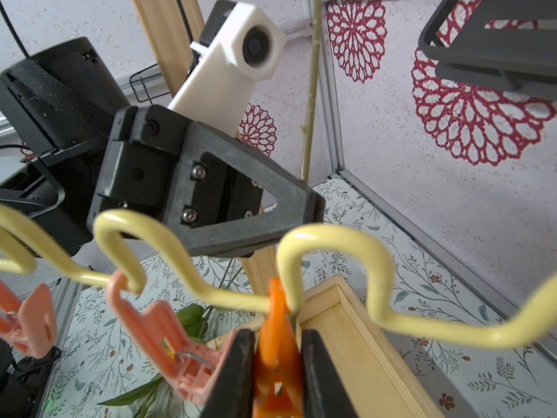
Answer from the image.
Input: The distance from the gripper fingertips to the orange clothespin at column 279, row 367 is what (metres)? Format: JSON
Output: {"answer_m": 0.019}
